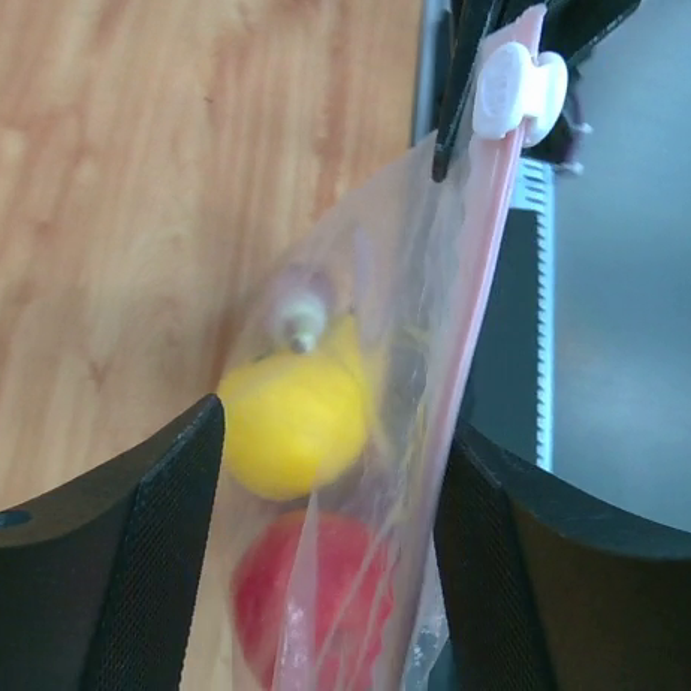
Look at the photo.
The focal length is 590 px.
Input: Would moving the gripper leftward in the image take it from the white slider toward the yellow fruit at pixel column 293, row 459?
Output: Yes
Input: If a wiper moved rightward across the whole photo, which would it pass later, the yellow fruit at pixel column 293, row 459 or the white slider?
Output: The white slider
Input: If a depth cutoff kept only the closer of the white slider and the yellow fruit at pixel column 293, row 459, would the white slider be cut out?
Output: No
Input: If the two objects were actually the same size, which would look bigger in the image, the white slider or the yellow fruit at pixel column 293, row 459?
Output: The white slider
